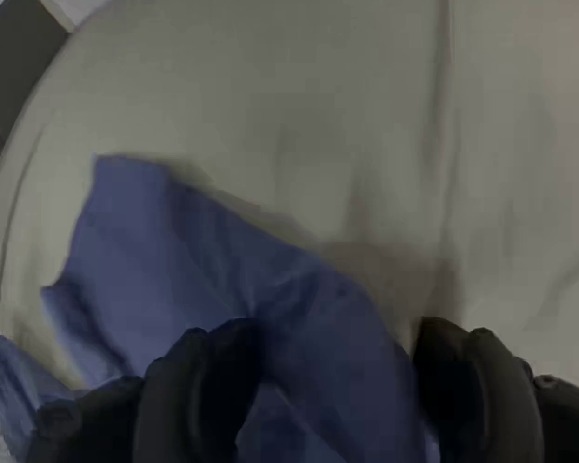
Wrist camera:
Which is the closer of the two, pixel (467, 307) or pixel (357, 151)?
Pixel (467, 307).
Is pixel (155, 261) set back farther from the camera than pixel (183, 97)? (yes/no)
No.
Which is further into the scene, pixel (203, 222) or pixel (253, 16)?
Pixel (253, 16).
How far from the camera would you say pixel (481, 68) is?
3.8 inches.
